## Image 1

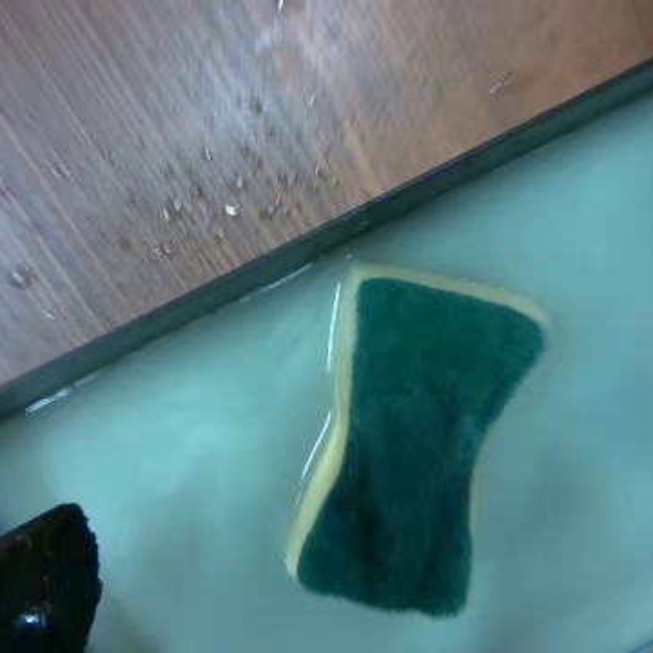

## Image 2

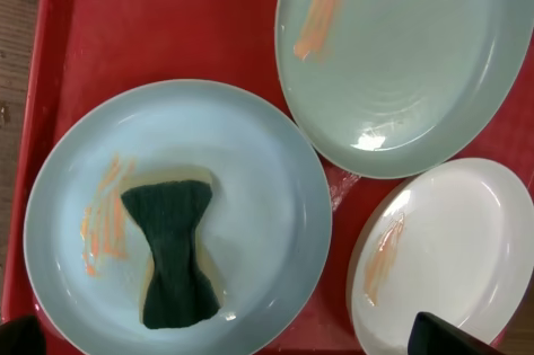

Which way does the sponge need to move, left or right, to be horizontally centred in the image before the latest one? Left.
